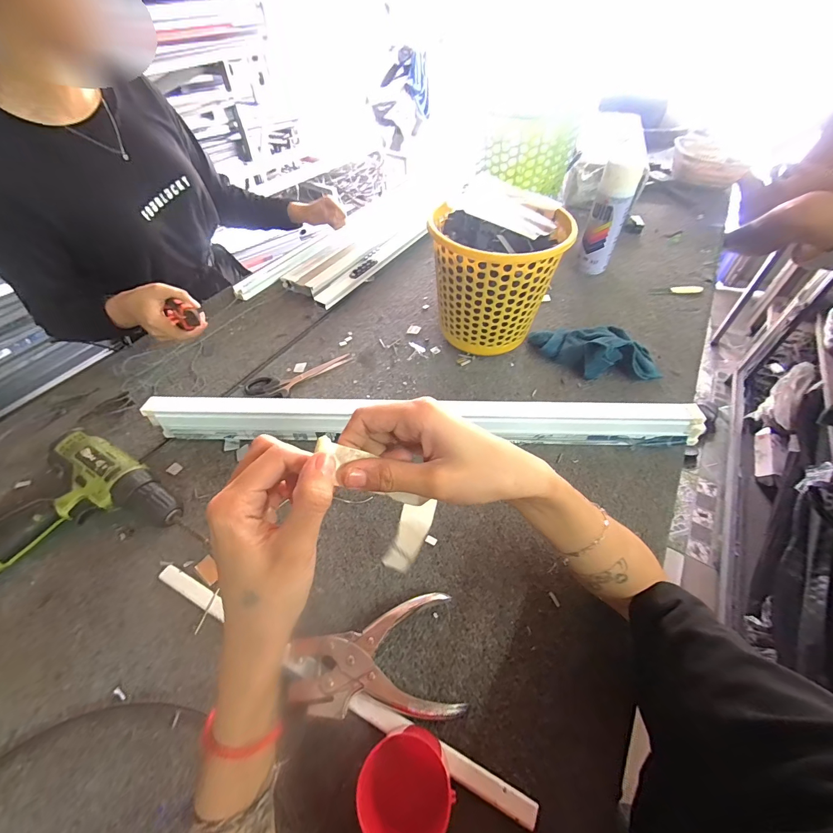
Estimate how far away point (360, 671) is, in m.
0.34
